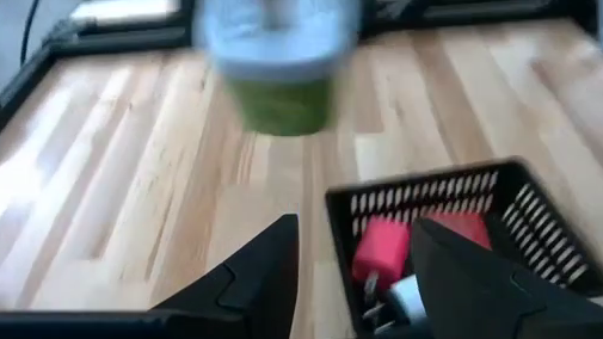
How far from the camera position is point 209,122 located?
457 millimetres

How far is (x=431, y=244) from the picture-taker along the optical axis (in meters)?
0.09

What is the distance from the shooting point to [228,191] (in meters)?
0.38

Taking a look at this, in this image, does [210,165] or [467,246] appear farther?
[210,165]

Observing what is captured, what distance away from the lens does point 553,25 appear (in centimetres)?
52.6

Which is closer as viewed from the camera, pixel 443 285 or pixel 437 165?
pixel 443 285

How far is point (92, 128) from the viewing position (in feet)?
1.55

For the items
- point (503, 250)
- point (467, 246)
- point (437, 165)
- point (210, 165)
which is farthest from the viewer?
point (210, 165)

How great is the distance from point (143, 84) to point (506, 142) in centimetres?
45.2

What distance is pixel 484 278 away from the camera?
0.07 metres

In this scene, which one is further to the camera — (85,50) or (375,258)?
(85,50)

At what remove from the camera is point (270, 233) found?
0.09 metres

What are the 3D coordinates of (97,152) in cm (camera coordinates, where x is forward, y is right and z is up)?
(44.0, -22.6, 1.9)

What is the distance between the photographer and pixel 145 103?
0.50 metres

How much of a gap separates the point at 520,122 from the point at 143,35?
527mm

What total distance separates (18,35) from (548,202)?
130.48 inches

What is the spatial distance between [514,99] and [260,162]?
293 mm

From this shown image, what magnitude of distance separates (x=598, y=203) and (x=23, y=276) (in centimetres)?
50.1

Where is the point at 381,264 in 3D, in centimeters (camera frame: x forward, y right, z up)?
(26.5, 5.6, -6.6)

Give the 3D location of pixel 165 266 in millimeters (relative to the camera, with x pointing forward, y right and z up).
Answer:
(329, -114, -82)

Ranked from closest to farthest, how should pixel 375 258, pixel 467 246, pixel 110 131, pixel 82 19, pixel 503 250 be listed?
1. pixel 467 246
2. pixel 375 258
3. pixel 503 250
4. pixel 110 131
5. pixel 82 19

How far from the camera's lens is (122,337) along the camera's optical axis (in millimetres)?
36
